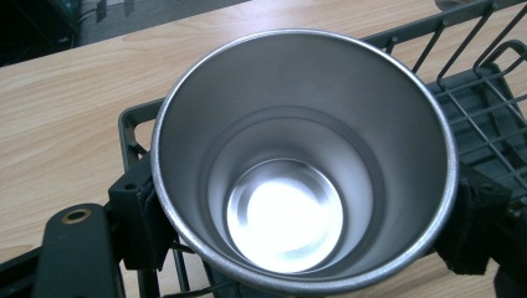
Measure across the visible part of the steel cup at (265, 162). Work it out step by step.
Real span ~ 7.0 cm
Opposite edges: (153, 162), (456, 162)
Span in the image = 456 - 153 = 303 px
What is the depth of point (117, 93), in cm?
25.0
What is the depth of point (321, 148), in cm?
11.6
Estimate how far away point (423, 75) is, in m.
0.236
